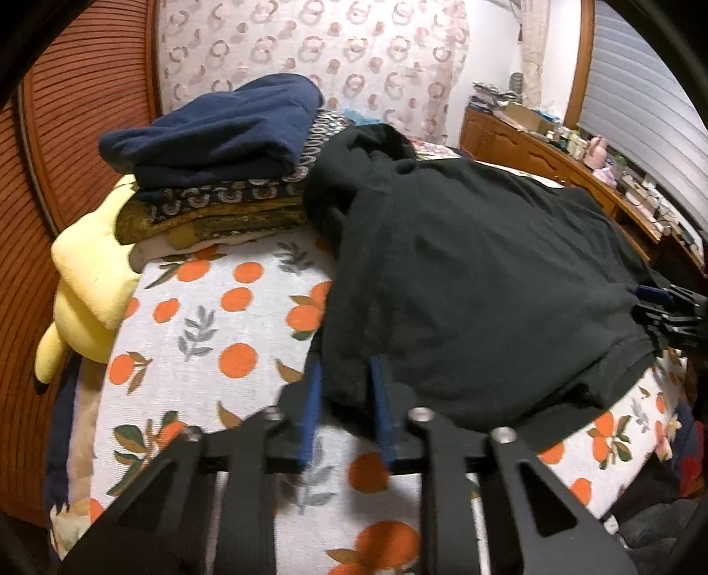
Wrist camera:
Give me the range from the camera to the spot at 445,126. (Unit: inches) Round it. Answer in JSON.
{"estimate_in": 69}
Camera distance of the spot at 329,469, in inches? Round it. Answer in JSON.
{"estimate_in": 4}
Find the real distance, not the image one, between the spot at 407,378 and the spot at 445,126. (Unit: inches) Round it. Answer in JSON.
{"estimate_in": 90}
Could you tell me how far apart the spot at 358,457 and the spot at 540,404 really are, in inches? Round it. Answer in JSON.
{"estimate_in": 4}
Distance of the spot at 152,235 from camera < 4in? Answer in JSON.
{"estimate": false}
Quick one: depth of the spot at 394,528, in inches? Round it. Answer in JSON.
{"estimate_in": 3}
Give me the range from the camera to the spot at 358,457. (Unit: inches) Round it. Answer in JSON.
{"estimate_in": 4}
